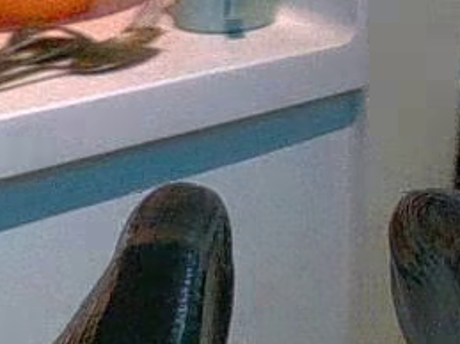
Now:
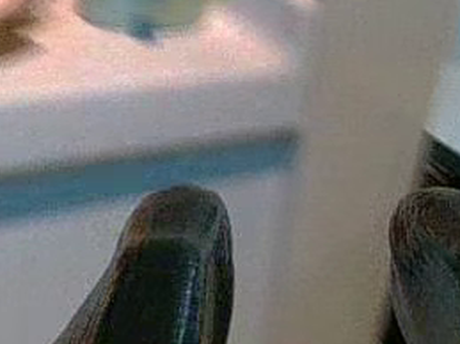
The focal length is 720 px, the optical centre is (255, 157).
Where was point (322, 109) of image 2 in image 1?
[379, 73]
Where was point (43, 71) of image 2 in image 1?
[165, 69]
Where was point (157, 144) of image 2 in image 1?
[261, 112]
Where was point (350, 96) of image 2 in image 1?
[400, 61]
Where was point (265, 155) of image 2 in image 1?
[340, 115]
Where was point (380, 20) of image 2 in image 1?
out of view
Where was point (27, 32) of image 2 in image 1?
[146, 45]
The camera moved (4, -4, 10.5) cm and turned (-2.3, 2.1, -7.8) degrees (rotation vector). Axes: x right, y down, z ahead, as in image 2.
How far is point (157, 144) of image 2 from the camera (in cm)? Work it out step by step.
Same point in image 1: (261, 112)
Lens distortion: small
Corrected for the turn = (261, 112) rotated by (2.3, -2.1, 7.8) degrees = (243, 82)
Parallax in x = 243 - 157 = 86 px
Pixels from centre = 243 - 255 = -12 px
Depth = (focal length × move right - pixels from centre × move ahead) / parallax = (720 × 4 - (-12) × 10.5) / 86 = (2880 - (-126)) / 86 = 3006 / 86 = 35.0 cm
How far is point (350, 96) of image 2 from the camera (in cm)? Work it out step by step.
Same point in image 1: (400, 61)
Lens distortion: small
Corrected for the turn = (400, 61) rotated by (2.3, -2.1, 7.8) degrees = (387, 51)
Parallax in y = 51 - 96 = -45 px
Pixels from centre = 51 - 157 = -106 px
Depth = (focal length × move down - pixels from centre × move ahead) / parallax = (720 × (-4) - (-106) × 10.5) / (-45) = (-2880 - (-1113)) / (-45) = -1767 / (-45) = 39.3 cm
